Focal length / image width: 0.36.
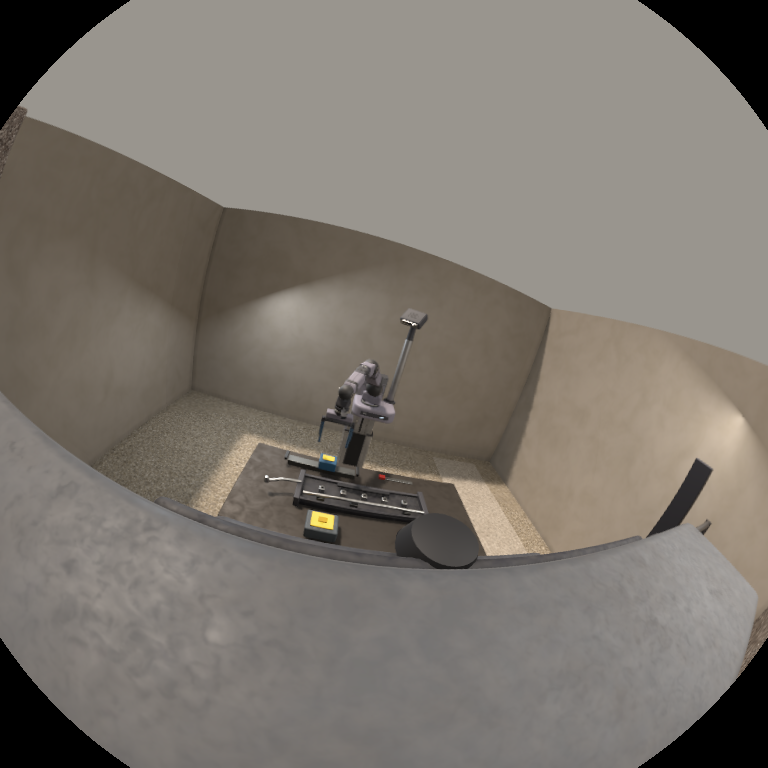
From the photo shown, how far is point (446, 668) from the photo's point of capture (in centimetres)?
20.2

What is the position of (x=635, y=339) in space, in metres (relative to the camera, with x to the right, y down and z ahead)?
(2.356, -0.417, 1.819)

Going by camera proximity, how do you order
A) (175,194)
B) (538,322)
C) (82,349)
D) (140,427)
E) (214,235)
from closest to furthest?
(82,349), (175,194), (140,427), (214,235), (538,322)

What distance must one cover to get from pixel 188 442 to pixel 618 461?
402.4cm

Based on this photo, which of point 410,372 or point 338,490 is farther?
point 410,372

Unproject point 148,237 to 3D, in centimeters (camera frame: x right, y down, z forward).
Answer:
(-198.6, -123.5, 150.2)

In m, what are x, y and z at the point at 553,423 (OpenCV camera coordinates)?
(1.962, 0.457, 2.777)

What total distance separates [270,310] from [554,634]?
3.362 meters

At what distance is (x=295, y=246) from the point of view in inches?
107.89

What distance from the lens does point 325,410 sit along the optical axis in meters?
3.387

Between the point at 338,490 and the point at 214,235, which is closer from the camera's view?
the point at 338,490

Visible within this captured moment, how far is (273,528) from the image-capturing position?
0.923 meters

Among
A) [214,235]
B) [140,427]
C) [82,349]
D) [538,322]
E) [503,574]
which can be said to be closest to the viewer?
[503,574]

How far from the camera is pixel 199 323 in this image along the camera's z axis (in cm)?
288.7

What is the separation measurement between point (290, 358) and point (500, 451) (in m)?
3.100

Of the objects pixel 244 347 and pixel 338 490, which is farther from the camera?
pixel 244 347

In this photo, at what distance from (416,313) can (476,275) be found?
1.745m

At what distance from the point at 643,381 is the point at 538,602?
8.096 ft

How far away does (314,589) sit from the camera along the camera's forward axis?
0.929ft

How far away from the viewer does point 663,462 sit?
4.287ft

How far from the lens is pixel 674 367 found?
1.360 metres

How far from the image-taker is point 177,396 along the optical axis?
278.9 centimetres

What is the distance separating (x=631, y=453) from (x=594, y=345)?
124.2 centimetres
